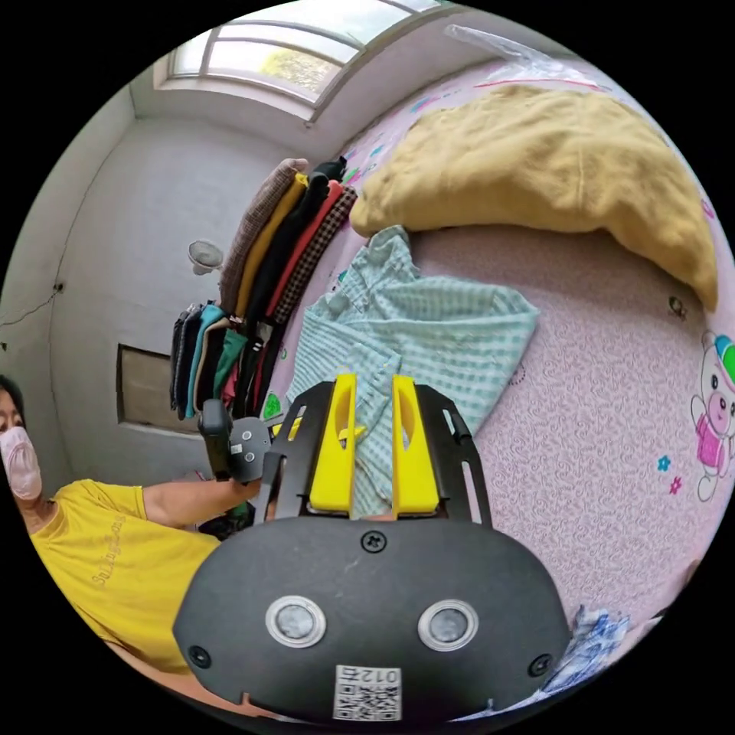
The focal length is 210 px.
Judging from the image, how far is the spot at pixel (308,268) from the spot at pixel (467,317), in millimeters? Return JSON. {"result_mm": 760}
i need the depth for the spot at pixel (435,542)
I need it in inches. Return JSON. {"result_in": 1.7}
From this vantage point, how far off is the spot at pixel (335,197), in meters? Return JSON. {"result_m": 0.632}
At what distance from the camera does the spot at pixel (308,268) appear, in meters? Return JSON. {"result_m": 0.807}
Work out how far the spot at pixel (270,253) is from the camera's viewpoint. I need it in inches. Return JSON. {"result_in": 28.0}
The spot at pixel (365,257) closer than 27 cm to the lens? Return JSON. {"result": false}
